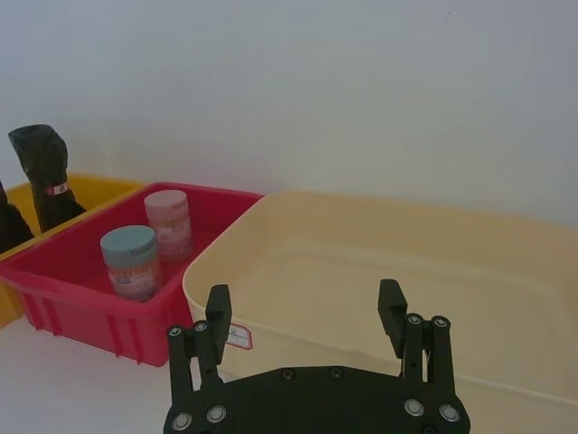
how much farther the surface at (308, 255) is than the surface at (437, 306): 8.7 centimetres
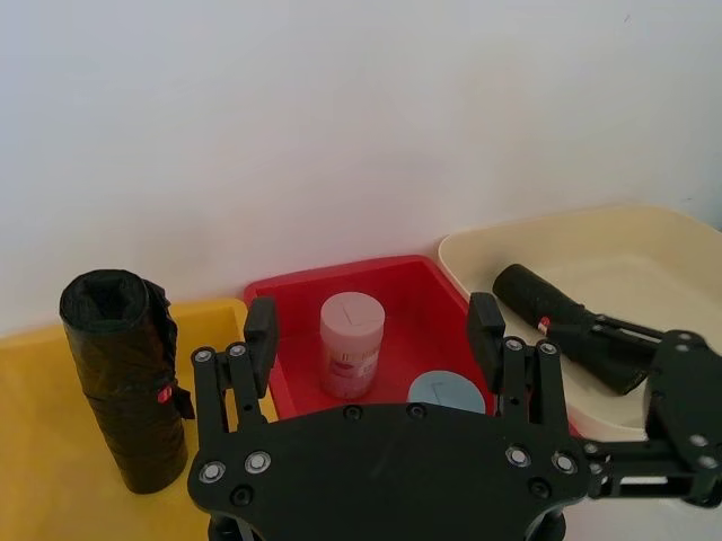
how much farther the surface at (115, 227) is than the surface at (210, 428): 19.0 centimetres
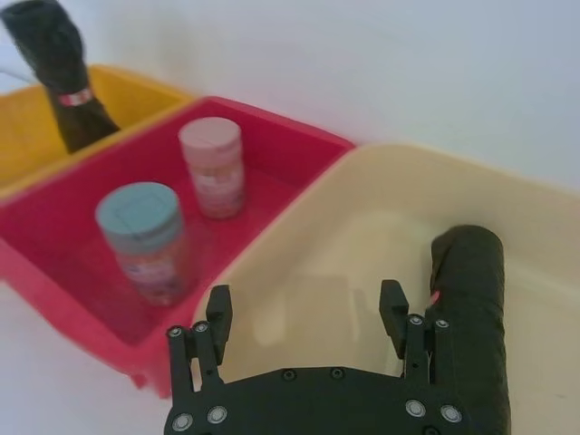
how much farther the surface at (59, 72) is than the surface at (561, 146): 5.1 centimetres
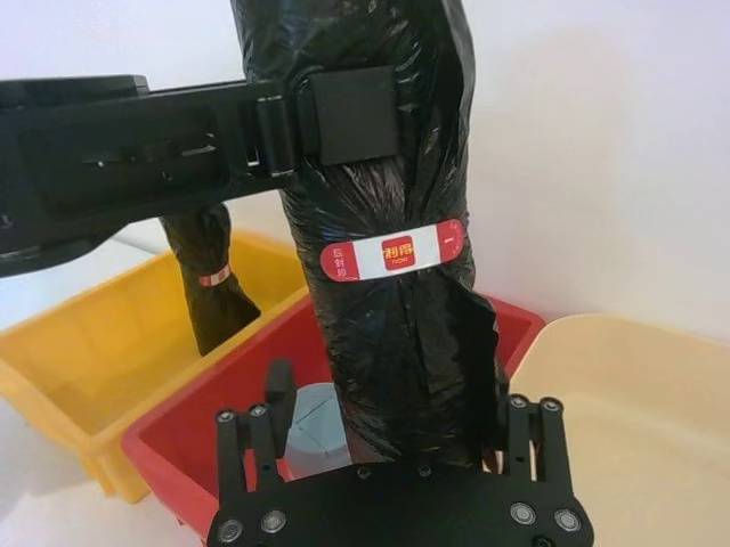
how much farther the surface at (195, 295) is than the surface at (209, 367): 6.7 centimetres
